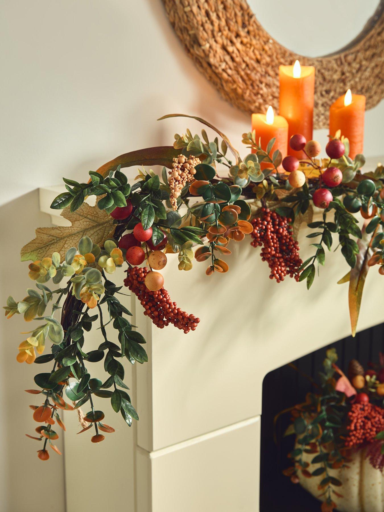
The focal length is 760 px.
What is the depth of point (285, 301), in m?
1.191
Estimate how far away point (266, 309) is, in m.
1.166
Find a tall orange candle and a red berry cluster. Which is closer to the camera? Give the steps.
Tall orange candle: pixel (297, 100), depth ≈ 129.1 cm
Red berry cluster: pixel (158, 303), depth ≈ 88.2 cm
Compare the depths: 88.2 < 129.1
Answer: red berry cluster
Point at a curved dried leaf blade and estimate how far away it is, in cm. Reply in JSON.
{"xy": [358, 278], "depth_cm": 110.9}
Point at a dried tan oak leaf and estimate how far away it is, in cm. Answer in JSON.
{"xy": [69, 233], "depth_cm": 90.5}
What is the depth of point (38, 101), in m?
1.127
